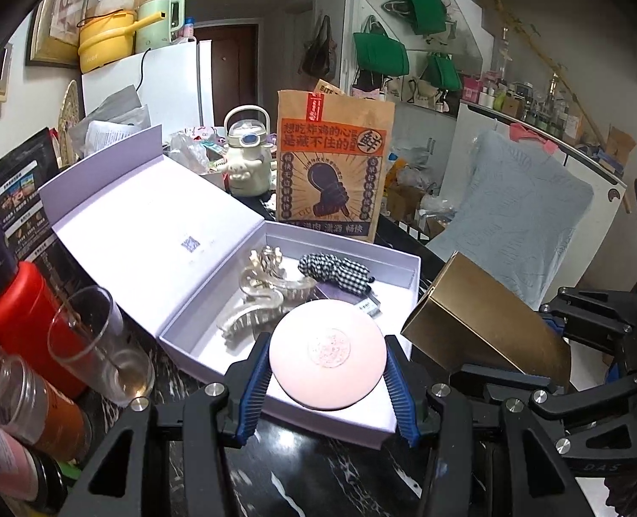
[request] I'm trying to figure out if the spot at pixel (453, 179) or the spot at pixel (246, 67) is closer to the camera. Which?
Options: the spot at pixel (246, 67) | the spot at pixel (453, 179)
[reply] the spot at pixel (453, 179)
[request] I'm trying to figure out if the spot at pixel (527, 150) or the spot at pixel (235, 271) is closer to the camera. Which?
Options: the spot at pixel (235, 271) | the spot at pixel (527, 150)
[reply] the spot at pixel (235, 271)
[request] I'm trying to figure out if the spot at pixel (184, 158) or the spot at pixel (461, 137) is closer to the camera. Which?
Options: the spot at pixel (184, 158) | the spot at pixel (461, 137)
[reply] the spot at pixel (184, 158)
[request] The spot at pixel (288, 156) — depth?
Options: 13 inches | 8 inches
[reply] 13 inches
